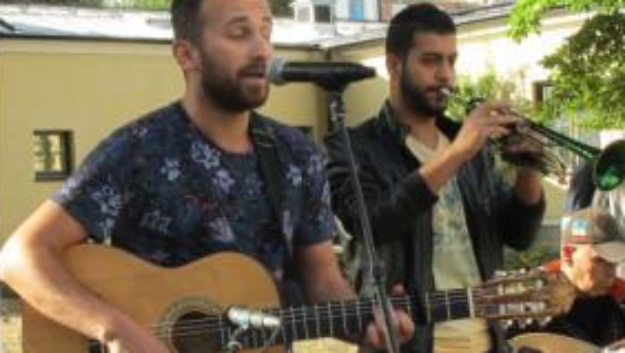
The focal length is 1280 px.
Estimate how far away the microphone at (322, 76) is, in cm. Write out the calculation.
Edges: (269, 74), (374, 78)
True span across the view ≈ 23.8 cm
Apparent span = sqrt((374 - 269)^2 + (78 - 74)^2) = 105 px
Distance = focal length * true span / apparent span = 1280 * 23.8 / 105 = 290.1 cm
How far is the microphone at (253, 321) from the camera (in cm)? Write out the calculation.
Edges: (224, 315), (282, 327)
True span across the view ≈ 12.4 cm
Apparent span = sqrt((282 - 224)^2 + (327 - 315)^2) = 59 px
Distance = focal length * true span / apparent span = 1280 * 12.4 / 59 = 269.0 cm
